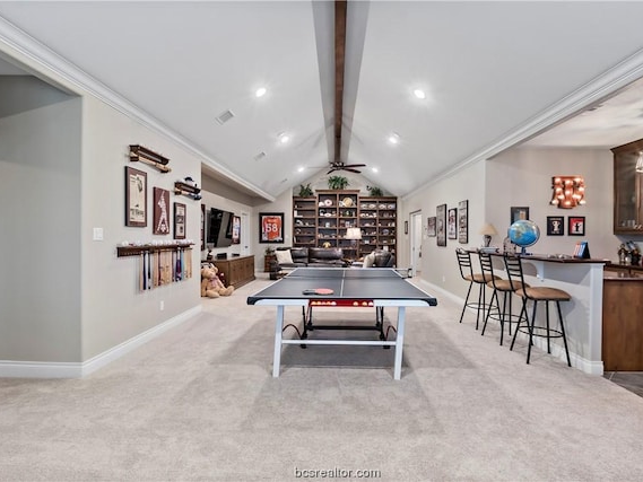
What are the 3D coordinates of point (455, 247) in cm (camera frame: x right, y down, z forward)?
(257, 13, 643)

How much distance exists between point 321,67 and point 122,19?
111 inches

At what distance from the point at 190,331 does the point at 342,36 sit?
4.02 meters

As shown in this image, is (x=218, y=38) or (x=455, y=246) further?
(x=455, y=246)

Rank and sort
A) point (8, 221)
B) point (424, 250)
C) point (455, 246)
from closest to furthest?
point (8, 221) < point (455, 246) < point (424, 250)

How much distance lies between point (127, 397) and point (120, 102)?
106 inches

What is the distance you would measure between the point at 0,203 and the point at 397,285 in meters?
3.59

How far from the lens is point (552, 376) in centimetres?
286

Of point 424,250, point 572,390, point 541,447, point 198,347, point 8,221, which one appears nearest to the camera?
point 541,447

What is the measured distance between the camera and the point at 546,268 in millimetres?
3551

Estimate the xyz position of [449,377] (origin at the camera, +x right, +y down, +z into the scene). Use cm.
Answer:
(109, 116, 287)

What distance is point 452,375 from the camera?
2917mm

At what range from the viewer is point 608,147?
16.9 ft

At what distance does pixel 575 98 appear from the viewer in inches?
122

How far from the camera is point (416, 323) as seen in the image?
185 inches

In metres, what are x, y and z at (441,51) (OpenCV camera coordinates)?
(1.22, -1.92, 3.42)

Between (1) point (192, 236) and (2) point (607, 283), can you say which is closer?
(2) point (607, 283)

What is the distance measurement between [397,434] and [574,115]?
11.1ft

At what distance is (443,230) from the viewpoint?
7.15 meters

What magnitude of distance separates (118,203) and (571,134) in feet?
18.6

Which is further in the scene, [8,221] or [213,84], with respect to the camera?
[213,84]

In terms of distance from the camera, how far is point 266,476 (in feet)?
5.62

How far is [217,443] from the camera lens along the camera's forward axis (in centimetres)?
200
